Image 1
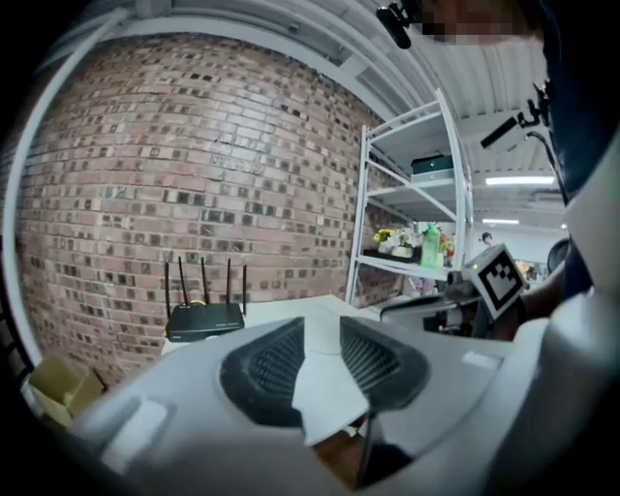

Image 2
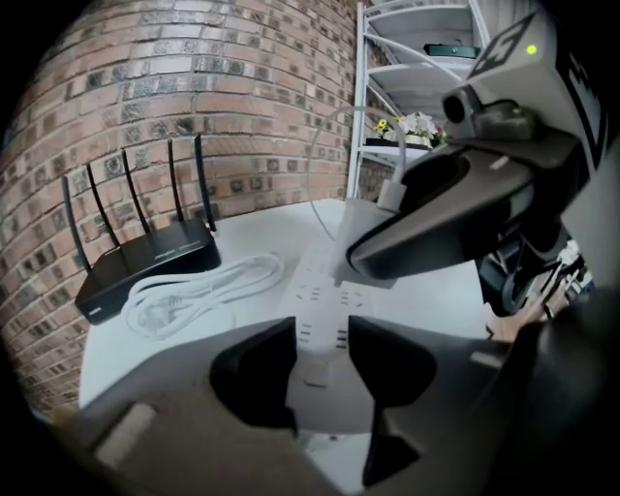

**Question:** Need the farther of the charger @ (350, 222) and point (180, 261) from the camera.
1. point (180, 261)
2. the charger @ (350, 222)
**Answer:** 1

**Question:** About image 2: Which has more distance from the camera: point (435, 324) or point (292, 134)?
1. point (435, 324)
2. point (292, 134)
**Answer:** 2

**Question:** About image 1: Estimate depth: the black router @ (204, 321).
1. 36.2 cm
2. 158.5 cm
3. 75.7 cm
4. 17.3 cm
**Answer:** 1

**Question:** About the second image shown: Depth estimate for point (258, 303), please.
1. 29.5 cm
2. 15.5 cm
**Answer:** 2

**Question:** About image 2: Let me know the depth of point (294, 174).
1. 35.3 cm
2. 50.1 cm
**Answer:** 2

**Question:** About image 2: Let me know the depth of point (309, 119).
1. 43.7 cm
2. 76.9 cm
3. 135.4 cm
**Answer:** 1

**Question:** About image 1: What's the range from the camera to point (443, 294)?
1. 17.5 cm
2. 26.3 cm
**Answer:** 1

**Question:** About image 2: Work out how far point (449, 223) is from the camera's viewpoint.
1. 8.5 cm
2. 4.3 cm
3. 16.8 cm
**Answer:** 2

